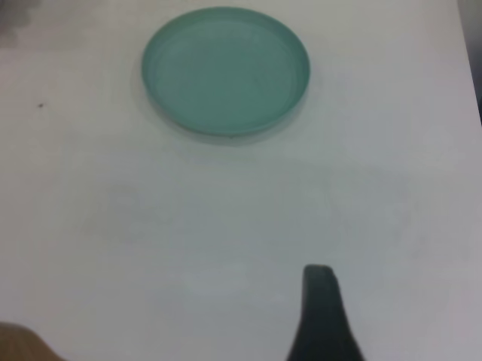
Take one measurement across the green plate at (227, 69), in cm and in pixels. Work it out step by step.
Real span ≈ 20.1 cm
Opposite edges: (142, 71), (309, 71)
Apparent span = 309 − 142 = 167 px
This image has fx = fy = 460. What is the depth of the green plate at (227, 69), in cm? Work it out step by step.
Depth = focal length × real span / apparent span = 460 × 20.1 / 167 = 55.4 cm
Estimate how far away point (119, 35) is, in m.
0.60
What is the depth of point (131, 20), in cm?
61.2
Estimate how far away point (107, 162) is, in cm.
49.9
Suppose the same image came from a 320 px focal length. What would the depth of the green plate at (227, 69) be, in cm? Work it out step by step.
Depth = focal length × real span / apparent span = 320 × 20.1 / 167 = 38.5 cm
